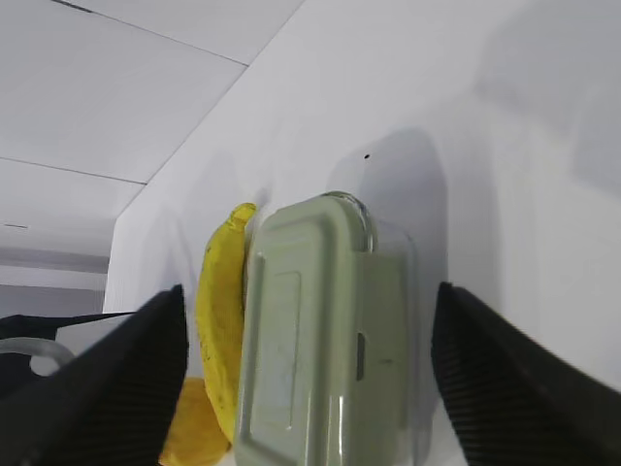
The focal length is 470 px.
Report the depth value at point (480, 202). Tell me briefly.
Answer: Around 8.5 inches.
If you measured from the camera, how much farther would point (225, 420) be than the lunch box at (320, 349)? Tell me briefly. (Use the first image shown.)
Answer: That's about 4.9 inches.
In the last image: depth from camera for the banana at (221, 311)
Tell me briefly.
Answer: About 15.2 inches.
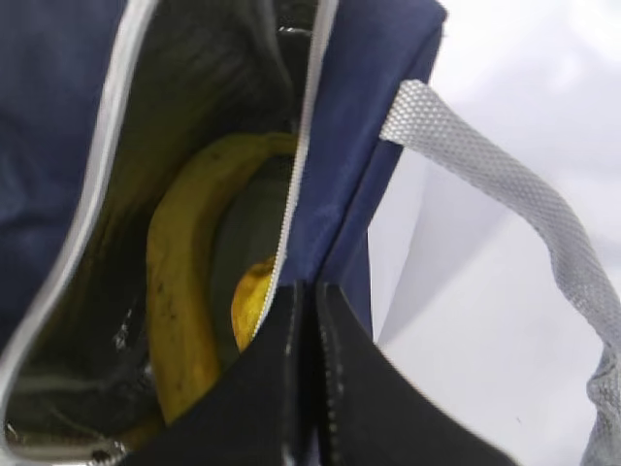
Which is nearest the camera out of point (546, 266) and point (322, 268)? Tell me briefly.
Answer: Point (322, 268), it seems.
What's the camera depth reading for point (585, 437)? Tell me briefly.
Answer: 11.9 inches, roughly.
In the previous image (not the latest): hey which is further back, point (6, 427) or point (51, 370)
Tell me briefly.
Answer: That would be point (51, 370).
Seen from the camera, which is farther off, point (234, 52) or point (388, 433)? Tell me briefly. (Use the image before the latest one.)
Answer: Point (234, 52), by depth.
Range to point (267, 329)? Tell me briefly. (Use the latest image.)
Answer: Somewhere near 3.7 inches.
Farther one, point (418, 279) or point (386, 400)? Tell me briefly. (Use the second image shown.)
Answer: Point (418, 279) lies farther out.
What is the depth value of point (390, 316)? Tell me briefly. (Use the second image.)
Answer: Roughly 13.7 inches.
